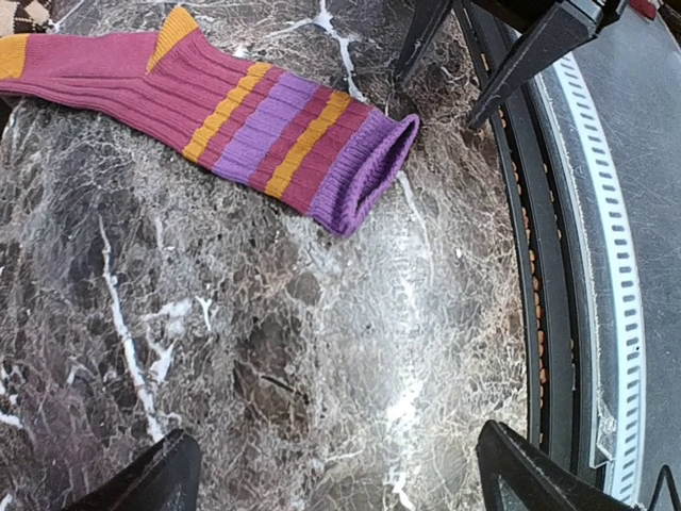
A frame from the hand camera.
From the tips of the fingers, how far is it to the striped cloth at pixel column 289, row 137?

Looks like 15.4 cm.

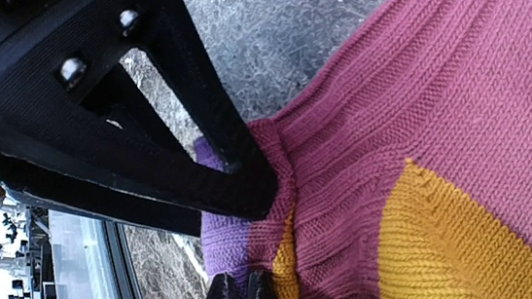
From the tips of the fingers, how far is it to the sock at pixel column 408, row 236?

Looks like 5.6 cm.

